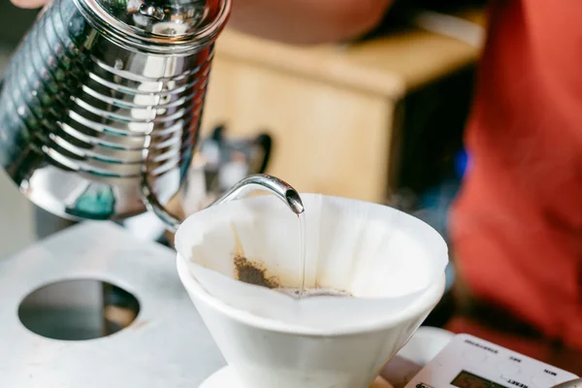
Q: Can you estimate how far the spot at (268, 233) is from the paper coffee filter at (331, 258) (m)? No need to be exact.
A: ~0.03 m
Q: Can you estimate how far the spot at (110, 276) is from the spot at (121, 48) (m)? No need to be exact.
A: ~0.14 m
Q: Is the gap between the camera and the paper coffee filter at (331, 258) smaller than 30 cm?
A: no
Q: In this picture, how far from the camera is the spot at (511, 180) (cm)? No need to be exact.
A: ~74 cm
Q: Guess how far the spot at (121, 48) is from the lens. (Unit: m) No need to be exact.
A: ~0.51 m
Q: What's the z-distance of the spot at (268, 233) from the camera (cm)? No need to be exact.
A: ~50 cm
